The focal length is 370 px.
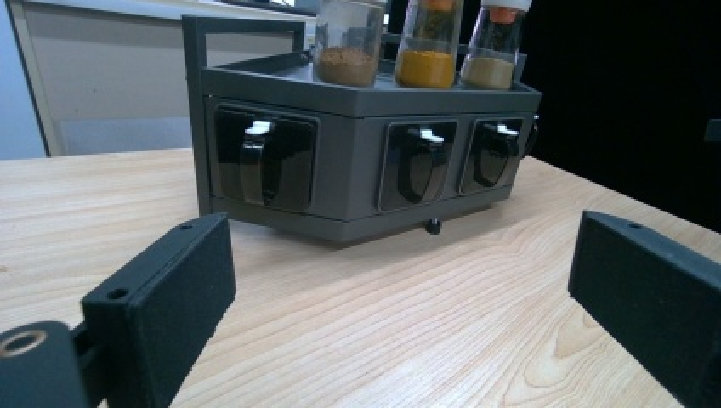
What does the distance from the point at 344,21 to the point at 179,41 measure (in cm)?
137.5

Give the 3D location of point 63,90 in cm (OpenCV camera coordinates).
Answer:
(-108.0, -41.6, 133.2)

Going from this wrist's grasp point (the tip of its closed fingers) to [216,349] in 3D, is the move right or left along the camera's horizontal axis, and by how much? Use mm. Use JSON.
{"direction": "left", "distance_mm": 100}

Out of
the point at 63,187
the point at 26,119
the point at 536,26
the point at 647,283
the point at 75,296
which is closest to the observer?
the point at 647,283

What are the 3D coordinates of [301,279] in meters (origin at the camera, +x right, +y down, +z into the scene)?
(-0.049, 0.062, 0.310)

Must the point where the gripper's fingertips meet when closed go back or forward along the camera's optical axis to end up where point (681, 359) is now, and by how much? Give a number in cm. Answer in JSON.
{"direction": "back", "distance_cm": 4.3}

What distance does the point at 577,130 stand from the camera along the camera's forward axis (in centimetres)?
91.0

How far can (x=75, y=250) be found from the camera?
0.969 ft

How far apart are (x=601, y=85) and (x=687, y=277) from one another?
3.218 feet

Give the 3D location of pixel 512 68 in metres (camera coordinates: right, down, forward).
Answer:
(0.187, -0.168, 0.453)

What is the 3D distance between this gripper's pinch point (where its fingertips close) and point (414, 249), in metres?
0.278

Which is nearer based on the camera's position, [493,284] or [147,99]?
[493,284]

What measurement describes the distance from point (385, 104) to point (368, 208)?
93 millimetres

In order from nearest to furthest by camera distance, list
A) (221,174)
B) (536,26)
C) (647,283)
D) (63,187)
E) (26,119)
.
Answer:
(647,283) < (221,174) < (63,187) < (536,26) < (26,119)

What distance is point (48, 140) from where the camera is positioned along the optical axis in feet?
4.453

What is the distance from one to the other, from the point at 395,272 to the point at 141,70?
4.899ft

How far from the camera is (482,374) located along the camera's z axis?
24.7cm

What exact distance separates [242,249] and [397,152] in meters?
0.165

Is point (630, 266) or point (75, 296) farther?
point (75, 296)

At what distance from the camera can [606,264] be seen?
0.289 ft

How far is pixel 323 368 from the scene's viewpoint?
0.761 feet

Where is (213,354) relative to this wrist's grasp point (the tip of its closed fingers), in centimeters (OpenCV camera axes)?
(-10.1, 8.5, 11.4)

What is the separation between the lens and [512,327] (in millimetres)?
296

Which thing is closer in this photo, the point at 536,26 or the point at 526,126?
the point at 526,126

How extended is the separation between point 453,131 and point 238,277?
0.760 feet

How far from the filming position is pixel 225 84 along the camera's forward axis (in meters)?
0.291

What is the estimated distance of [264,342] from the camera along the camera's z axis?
243 millimetres
